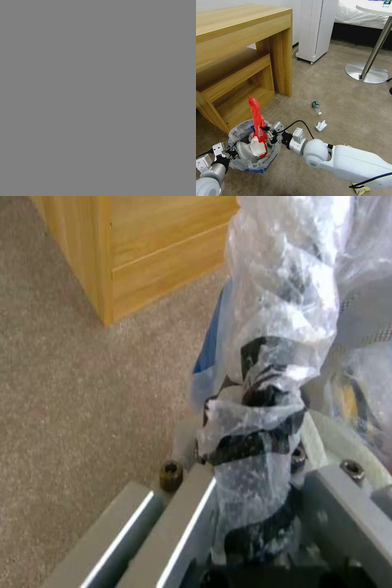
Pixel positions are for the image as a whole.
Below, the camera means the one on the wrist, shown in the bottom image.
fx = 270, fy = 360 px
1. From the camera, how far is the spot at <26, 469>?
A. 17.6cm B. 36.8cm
B.
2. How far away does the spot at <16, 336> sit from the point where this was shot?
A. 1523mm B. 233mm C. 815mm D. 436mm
D.
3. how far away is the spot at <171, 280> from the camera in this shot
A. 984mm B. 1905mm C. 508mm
C.
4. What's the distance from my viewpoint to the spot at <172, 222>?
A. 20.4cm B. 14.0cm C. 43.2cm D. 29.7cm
C.
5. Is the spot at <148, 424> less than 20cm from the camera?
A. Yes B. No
B.
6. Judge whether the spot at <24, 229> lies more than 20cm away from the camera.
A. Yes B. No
A.
